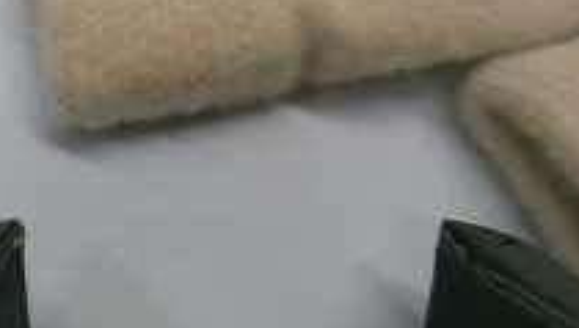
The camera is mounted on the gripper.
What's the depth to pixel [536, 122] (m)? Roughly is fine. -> About 0.12 m
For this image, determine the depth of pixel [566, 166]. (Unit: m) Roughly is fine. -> About 0.12 m
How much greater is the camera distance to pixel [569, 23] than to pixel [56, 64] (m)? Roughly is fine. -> About 0.03 m
